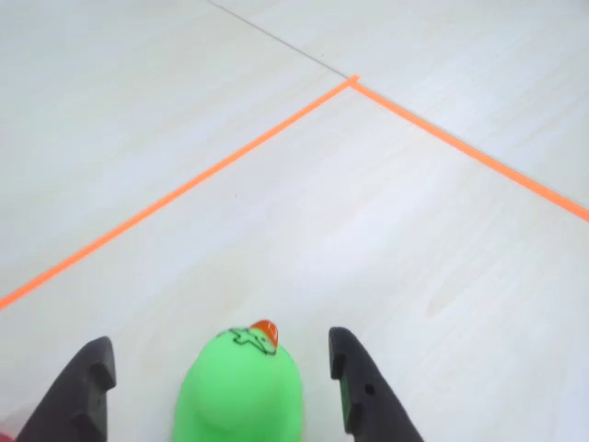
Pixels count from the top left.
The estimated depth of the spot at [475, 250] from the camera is twenty centimetres.
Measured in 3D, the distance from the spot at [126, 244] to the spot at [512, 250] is twenty-six centimetres.
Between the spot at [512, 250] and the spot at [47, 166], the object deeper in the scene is the spot at [47, 166].
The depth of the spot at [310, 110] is thirty-one centimetres.
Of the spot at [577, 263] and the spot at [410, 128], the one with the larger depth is the spot at [410, 128].
